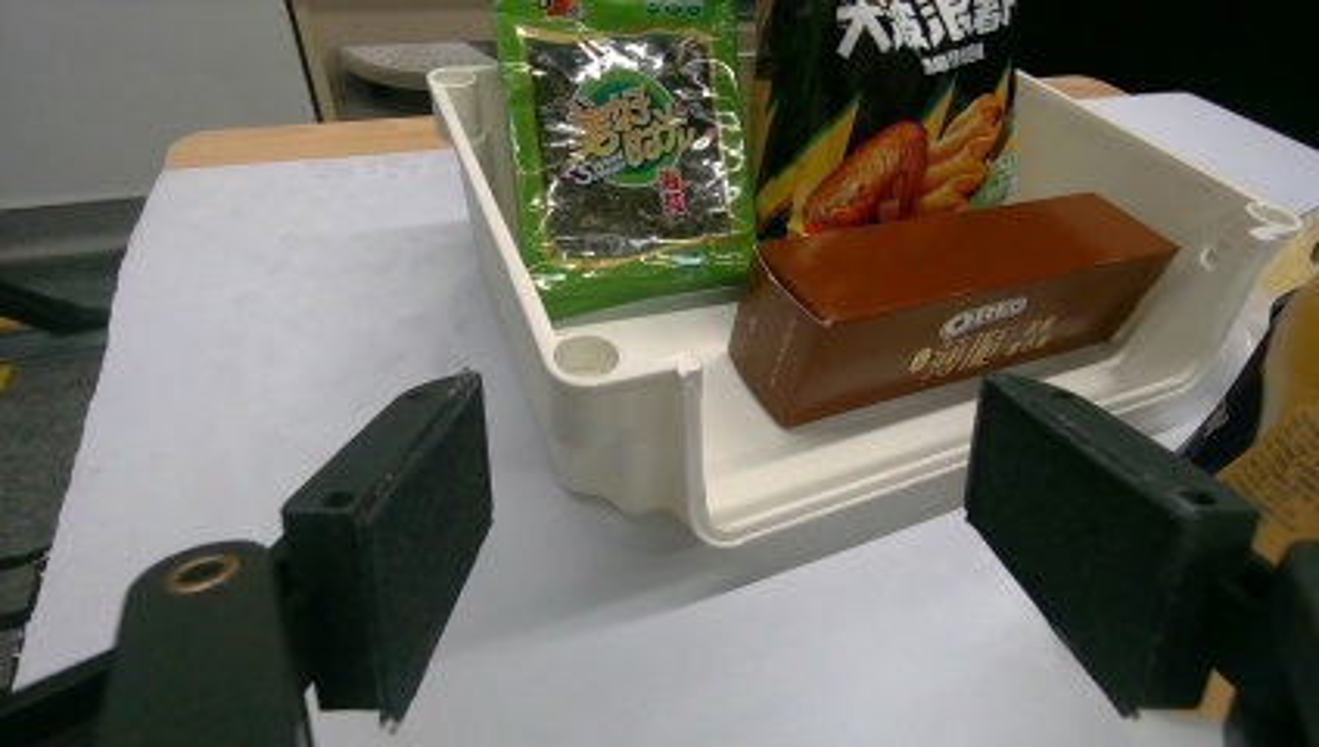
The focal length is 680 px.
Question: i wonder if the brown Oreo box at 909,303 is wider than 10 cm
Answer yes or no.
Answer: No.

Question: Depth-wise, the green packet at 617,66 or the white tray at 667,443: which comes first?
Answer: white tray

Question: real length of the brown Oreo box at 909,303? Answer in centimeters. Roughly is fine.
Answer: 19

